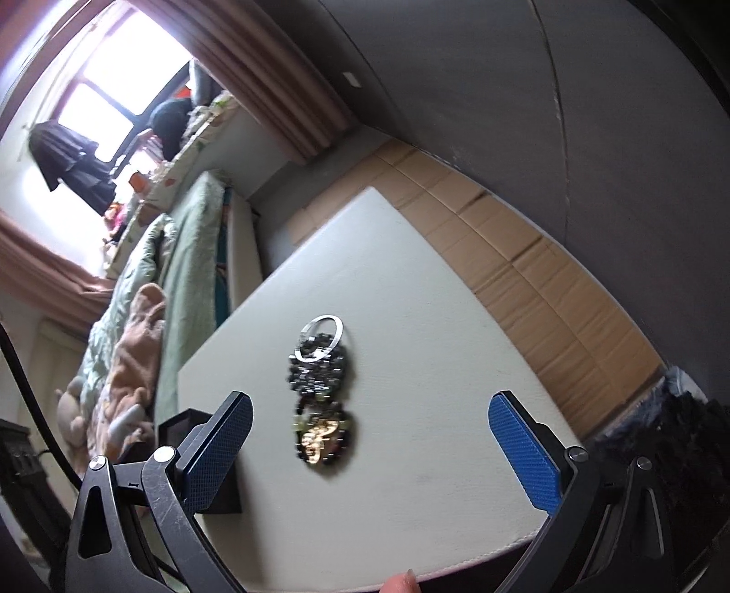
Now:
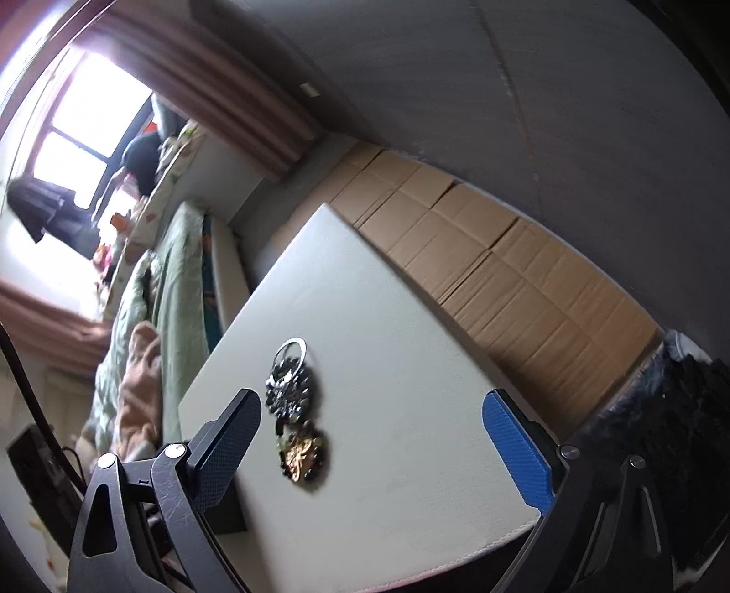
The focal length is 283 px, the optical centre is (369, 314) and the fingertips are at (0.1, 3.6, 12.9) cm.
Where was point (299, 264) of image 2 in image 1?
[339, 241]
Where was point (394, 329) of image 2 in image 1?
[444, 317]
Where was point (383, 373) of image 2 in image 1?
[428, 360]
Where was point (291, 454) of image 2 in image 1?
[311, 435]
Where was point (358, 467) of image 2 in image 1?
[388, 455]
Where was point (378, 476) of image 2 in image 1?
[410, 466]
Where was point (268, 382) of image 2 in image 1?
[292, 357]
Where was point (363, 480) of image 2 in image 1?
[393, 468]
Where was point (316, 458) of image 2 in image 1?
[341, 441]
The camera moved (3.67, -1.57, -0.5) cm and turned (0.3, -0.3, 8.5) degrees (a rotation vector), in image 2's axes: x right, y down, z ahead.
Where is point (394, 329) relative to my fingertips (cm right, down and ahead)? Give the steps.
In image 1: (444, 317)
Lens distortion: small
With the camera's turn undone = (444, 317) rotated by (-0.3, 0.3, -8.5) degrees = (445, 307)
Shift in x = 445 - 394 = 51 px
Pixels from centre = 445 - 369 = 76 px
Depth = (focal length × move right - pixels from centre × move ahead) / shift = (283 × 3.67 - 76 × (-0.5)) / 51 = (1038.61 - (-38)) / 51 = 1076.61 / 51 = 21.1 cm
Right of the camera = (x - centre x) × depth / focal length = (394 - 369) × 21.1 / 283 = 1.9 cm
Down from the camera = (y - centre y) × depth / focal length = (329 - 314) × 21.1 / 283 = 1.1 cm
Offset = (right, down, depth) - fingertips = (1.9, 1.1, 21.1) - (0.1, 3.6, 12.9) = (1.8, -2.5, 8.2) cm
Would the fingertips close on that exact spot? no
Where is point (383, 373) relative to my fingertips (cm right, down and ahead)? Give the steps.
In image 1: (428, 360)
Lens distortion: small
With the camera's turn undone = (428, 360) rotated by (-0.3, 0.3, -8.5) degrees = (436, 352)
Shift in x = 436 - 383 = 53 px
Pixels from centre = 436 - 369 = 67 px
Depth = (focal length × move right - pixels from centre × move ahead) / shift = (283 × 3.67 - 67 × (-0.5)) / 53 = (1038.61 - (-33.5)) / 53 = 1072.11 / 53 = 20.2 cm
Right of the camera = (x - centre x) × depth / focal length = (383 - 369) × 20.2 / 283 = 1.0 cm
Down from the camera = (y - centre y) × depth / focal length = (373 - 314) × 20.2 / 283 = 4.2 cm
Offset = (right, down, depth) - fingertips = (1.0, 4.2, 20.2) - (0.1, 3.6, 12.9) = (0.9, 0.6, 7.3) cm
Would the fingertips close on that exact spot? no
